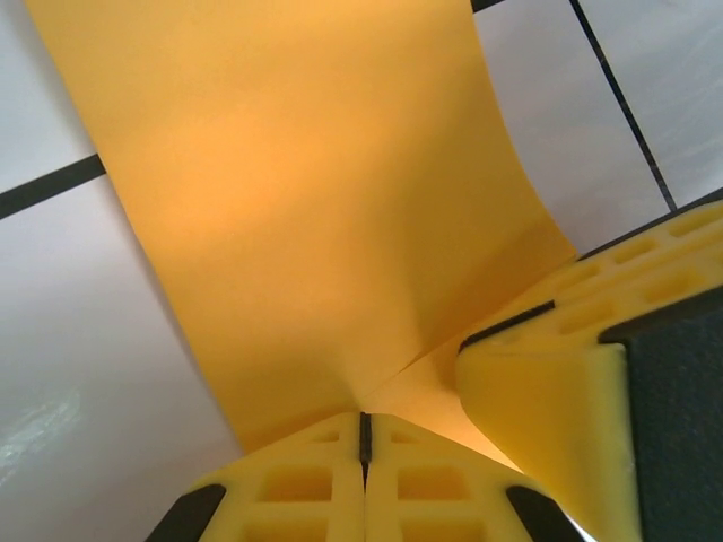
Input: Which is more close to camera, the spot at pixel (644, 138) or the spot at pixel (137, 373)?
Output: the spot at pixel (137, 373)
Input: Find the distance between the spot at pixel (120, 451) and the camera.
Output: 7.9 cm
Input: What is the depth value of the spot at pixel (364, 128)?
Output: 10.4 cm
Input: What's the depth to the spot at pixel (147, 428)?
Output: 8.1 cm
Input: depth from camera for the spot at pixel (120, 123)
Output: 8.3 cm
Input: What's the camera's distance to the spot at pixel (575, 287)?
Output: 8.7 cm
